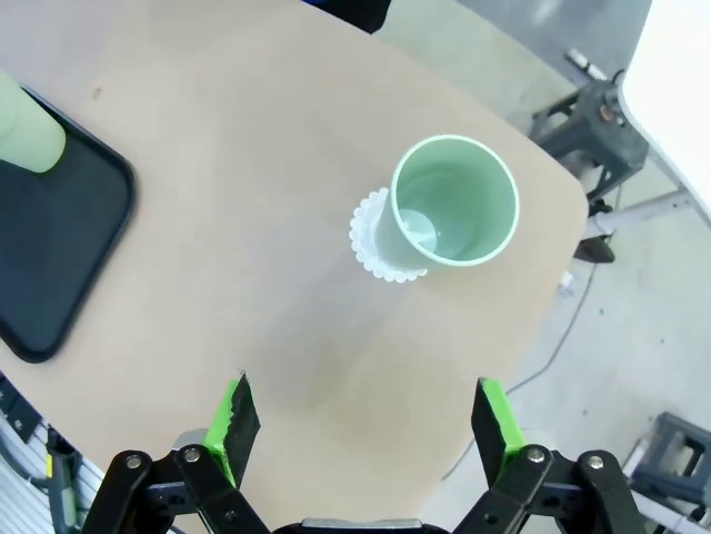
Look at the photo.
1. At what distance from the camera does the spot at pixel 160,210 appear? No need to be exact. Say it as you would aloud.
Thirty-eight centimetres
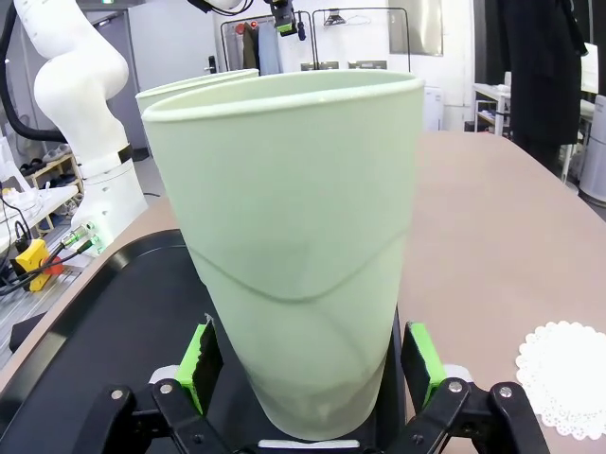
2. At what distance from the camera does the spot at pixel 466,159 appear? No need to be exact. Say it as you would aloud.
Forty-nine centimetres
